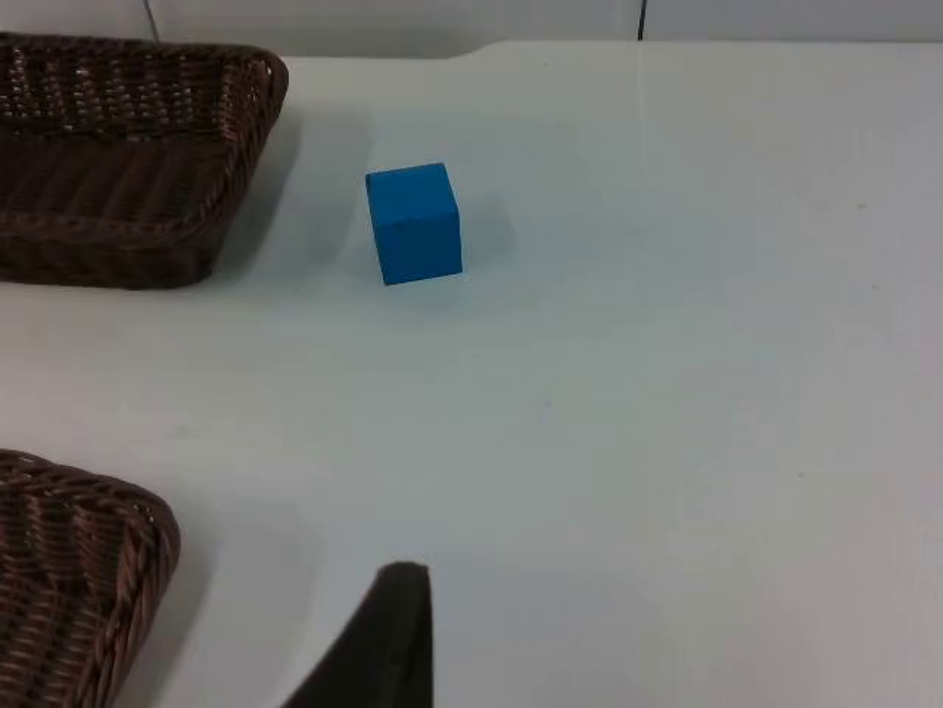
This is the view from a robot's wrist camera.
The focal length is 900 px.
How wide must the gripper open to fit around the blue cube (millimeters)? about 49 mm
